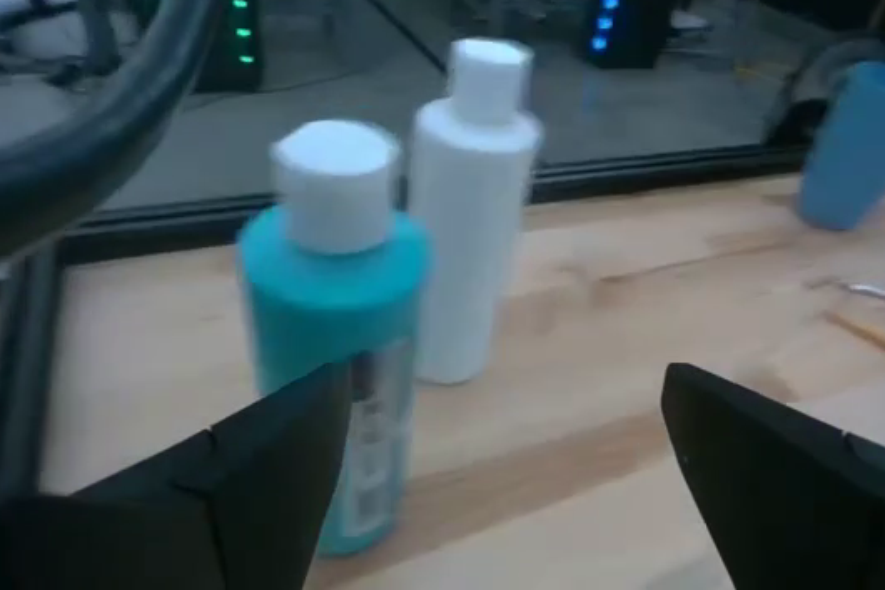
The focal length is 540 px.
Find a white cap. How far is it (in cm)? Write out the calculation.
Pixel: (338, 156)
Edge pixels: (334, 121), (334, 253)
Apparent size = 253 − 121 = 132 px
True size ≈ 3.0 cm
Distance from the camera = focal length × true size ÷ apparent size = 540 × 3.0 ÷ 132 = 12.3 cm
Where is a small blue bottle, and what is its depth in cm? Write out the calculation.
Pixel: (334, 253)
Edge pixels: (252, 337), (413, 337)
Apparent size = 413 − 252 = 161 px
True size ≈ 4.1 cm
Distance from the camera = focal length × true size ÷ apparent size = 540 × 4.1 ÷ 161 = 13.8 cm
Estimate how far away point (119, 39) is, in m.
2.449
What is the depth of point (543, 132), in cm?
261.7
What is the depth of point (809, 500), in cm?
6.9
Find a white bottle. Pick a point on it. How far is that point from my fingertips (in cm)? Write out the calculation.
Where the fingertips would meet: at (519, 389), depth ≈ 11.0 cm
White bottle: at (478, 137), depth ≈ 19.7 cm
Ahead = object depth − fingertip depth = 19.7 − 11.0 = 8.7 cm
Right of the fingertips ≈ -0.7 cm
Down from the fingertips ≈ -7.6 cm
Distance = √(ahead² + right² + down²) = √(8.7² + (-0.7)² + (-7.6)²) = 11.6 cm
